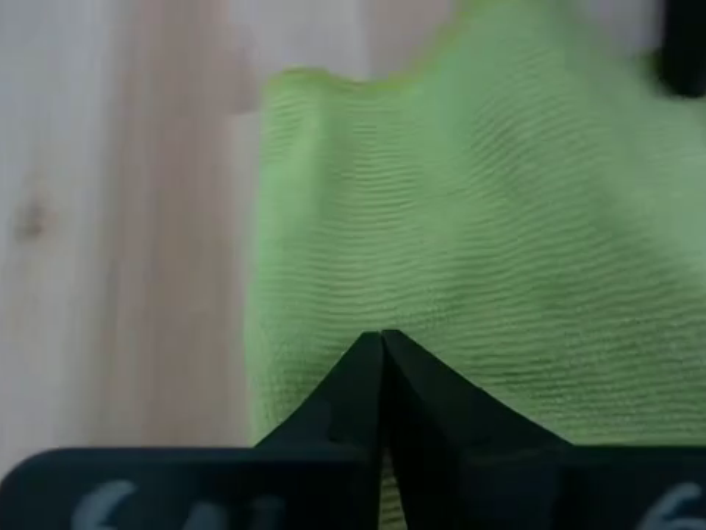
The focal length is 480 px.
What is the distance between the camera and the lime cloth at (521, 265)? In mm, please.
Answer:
About 105 mm.
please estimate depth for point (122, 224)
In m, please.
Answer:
About 0.119 m.
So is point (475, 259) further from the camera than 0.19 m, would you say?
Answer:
Nope.
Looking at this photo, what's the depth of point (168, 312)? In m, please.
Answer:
About 0.110 m.
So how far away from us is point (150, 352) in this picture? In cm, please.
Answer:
About 10.6 cm.
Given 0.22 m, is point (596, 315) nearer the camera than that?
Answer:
Yep.
